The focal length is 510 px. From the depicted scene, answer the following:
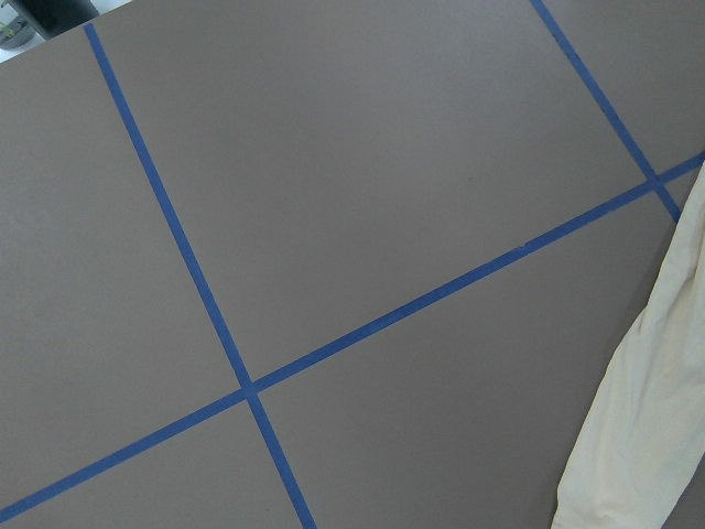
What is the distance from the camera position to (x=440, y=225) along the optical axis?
1.500 ft

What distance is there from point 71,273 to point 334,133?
0.892 ft

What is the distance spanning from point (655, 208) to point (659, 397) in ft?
0.53

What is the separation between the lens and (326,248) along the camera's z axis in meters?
0.46

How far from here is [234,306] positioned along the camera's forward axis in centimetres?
45.1

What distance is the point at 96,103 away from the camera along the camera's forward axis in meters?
0.49

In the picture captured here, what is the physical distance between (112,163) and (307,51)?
0.21 meters

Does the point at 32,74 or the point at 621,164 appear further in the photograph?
the point at 32,74

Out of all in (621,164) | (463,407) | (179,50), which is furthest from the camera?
(179,50)

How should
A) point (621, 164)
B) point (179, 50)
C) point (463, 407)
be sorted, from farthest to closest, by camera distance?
1. point (179, 50)
2. point (621, 164)
3. point (463, 407)

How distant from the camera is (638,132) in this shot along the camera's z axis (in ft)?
1.52

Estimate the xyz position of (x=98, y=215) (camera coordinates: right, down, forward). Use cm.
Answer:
(-23.5, -4.8, 47.3)

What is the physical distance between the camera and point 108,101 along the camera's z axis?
49.5 centimetres

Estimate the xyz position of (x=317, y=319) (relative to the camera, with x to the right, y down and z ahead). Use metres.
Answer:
(-0.031, 0.045, 0.446)

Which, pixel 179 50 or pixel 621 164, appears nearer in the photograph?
pixel 621 164

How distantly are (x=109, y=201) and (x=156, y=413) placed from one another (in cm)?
19.9

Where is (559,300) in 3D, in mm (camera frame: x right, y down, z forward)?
(177, 28, 441)

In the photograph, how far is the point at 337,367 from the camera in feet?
1.44

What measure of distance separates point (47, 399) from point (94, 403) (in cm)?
4.2

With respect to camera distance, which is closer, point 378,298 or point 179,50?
point 378,298

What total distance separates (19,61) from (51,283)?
23.3cm

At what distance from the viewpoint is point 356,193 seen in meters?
0.47

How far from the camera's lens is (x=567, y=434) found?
1.377 feet
